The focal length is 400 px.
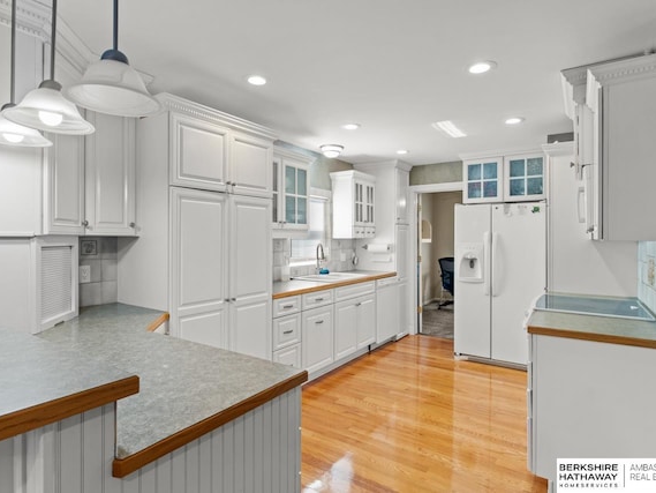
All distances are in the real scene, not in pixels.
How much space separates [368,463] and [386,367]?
72.0 inches

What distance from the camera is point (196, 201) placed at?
102 inches

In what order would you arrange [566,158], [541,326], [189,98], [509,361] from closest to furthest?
1. [541,326]
2. [189,98]
3. [566,158]
4. [509,361]

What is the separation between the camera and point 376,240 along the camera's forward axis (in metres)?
5.33

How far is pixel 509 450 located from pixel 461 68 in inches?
95.1

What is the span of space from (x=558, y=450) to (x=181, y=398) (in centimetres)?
208

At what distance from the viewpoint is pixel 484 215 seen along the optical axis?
4390 mm

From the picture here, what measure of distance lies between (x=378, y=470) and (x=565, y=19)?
8.37 feet

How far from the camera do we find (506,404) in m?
3.31

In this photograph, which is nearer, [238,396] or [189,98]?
[238,396]

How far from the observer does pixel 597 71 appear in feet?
6.73

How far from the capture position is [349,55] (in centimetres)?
224

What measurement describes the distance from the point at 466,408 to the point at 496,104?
239 cm

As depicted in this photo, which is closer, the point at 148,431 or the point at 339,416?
the point at 148,431

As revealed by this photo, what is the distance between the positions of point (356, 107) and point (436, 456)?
2516 millimetres

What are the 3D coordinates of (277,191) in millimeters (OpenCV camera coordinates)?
(-471, -512, 3658)

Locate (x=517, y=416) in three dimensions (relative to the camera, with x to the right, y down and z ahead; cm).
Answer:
(146, 131, 309)

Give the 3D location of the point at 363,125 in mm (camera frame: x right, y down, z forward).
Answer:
(320, -1089, 3573)

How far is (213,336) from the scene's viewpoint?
8.83 ft

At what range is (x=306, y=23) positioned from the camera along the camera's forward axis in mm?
1901

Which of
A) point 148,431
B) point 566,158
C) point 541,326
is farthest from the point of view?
point 566,158

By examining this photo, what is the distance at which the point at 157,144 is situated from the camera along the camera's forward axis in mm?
2474
